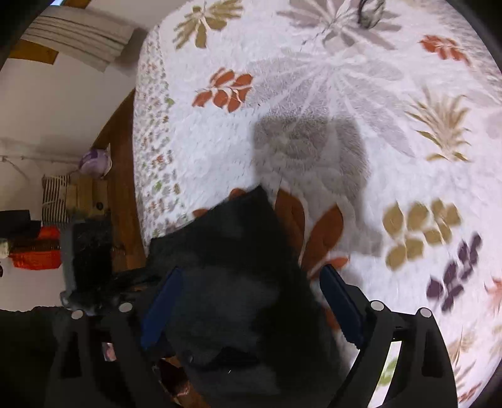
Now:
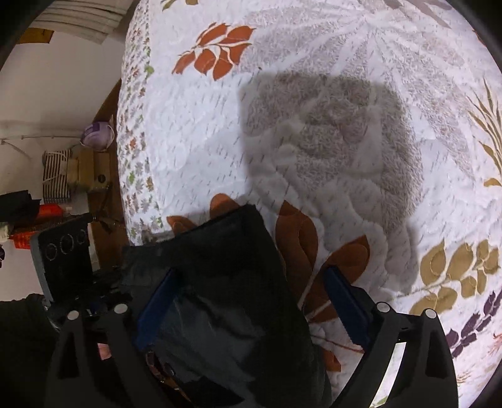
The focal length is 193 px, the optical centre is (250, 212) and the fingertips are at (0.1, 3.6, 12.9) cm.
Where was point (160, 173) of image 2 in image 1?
[188, 179]
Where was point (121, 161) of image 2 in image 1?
[146, 175]
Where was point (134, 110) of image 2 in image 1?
[159, 133]
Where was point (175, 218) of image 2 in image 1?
[200, 211]
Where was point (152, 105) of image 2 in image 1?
[178, 130]
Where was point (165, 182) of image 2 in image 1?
[192, 186]
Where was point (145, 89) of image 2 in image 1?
[169, 117]
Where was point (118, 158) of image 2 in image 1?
[141, 173]
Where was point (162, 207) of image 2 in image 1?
[188, 205]
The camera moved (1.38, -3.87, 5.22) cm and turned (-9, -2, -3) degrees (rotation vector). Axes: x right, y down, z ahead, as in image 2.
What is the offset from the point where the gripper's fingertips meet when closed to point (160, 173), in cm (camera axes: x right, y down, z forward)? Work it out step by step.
Match in image 1: (188, 179)
Lens distortion: too large to triangulate
Depth ≈ 14.3 cm
Right of the camera ≈ -7.4 cm
Down from the camera ≈ -3.2 cm
From the fingertips = (right, down, depth) - fingertips = (-7.4, -3.2, 14.3) - (0.1, 3.6, 12.9) = (-7.5, -6.8, 1.4) cm
Between the fingers? no
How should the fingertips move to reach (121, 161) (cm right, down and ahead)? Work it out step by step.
Match in image 1: (146, 175)
Lens distortion: too large to triangulate
Depth ≈ 18.0 cm
Right of the camera ≈ -15.0 cm
Down from the camera ≈ -5.9 cm
From the fingertips = (right, down, depth) - fingertips = (-15.0, -5.9, 18.0) - (0.1, 3.6, 12.9) = (-15.1, -9.5, 5.1) cm
Between the fingers? no
